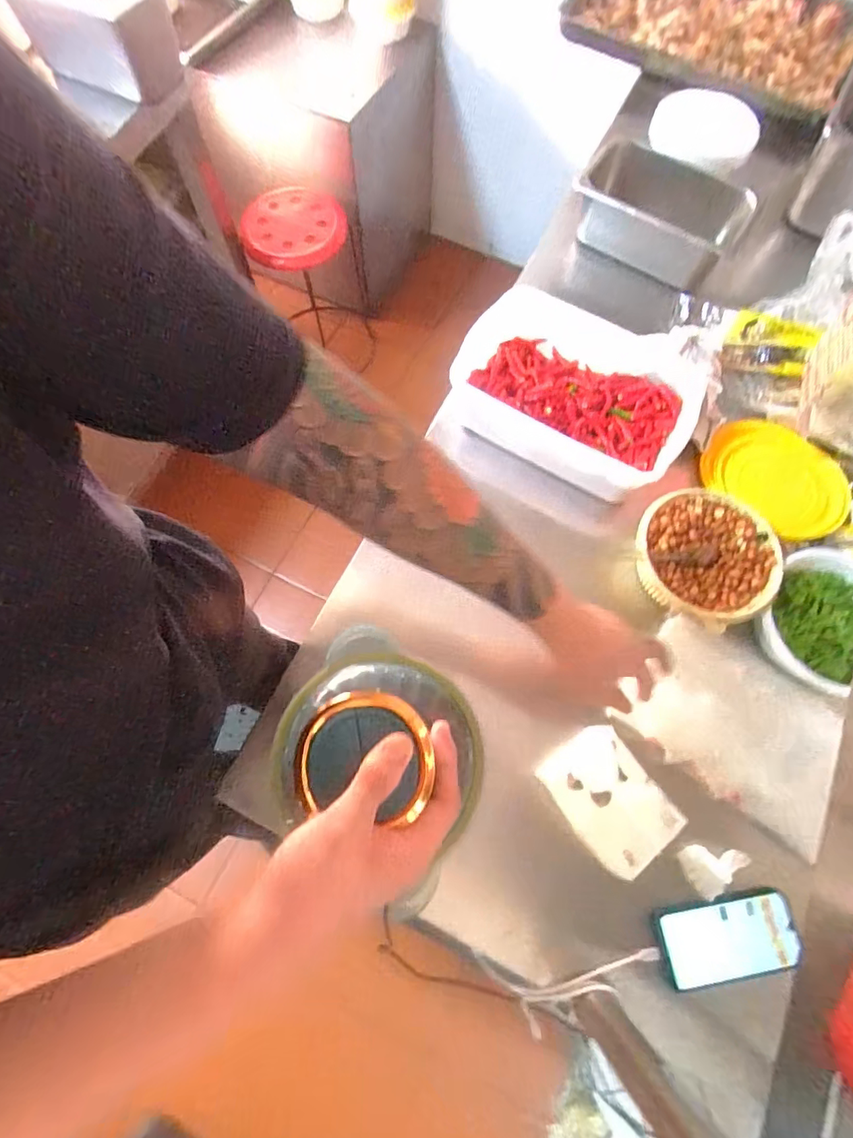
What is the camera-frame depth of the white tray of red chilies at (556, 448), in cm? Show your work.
Edges: (467, 333), (688, 443)
Real size across the view ≈ 33.5 cm
Size in the image = √((688 − 467)² + (443 − 333)²) = 247 px
Focal length ≈ 500 px
Depth = focal length × real size / size in the image = 500 × 33.5 / 247 = 67.8 cm
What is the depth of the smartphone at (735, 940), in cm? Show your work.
Edges: (660, 956), (796, 926)
Real size across the view ≈ 13.8 cm
Size in the image = √((796 − 660)² + (956 − 926)²) = 139 px
Depth = focal length × real size / size in the image = 500 × 13.8 / 139 = 49.6 cm
